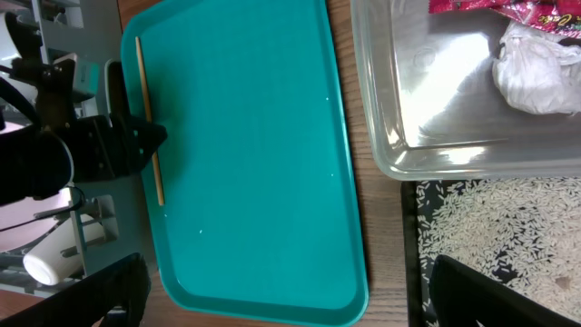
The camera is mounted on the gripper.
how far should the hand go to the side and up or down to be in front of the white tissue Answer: right by 6.9 inches, up by 1.9 inches
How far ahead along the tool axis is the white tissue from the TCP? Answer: 5.7 inches
